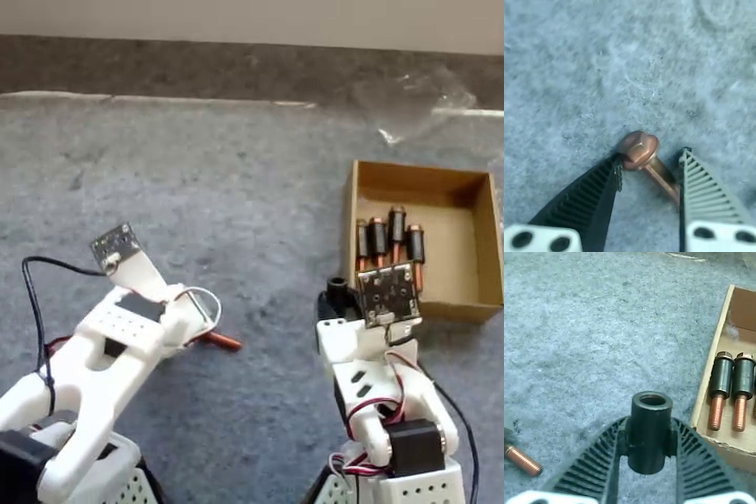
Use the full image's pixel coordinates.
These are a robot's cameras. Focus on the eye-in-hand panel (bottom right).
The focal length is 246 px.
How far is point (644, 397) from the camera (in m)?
0.123
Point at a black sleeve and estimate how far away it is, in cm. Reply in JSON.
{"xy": [651, 431], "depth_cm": 11.5}
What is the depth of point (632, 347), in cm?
25.2
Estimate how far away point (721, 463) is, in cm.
9.1
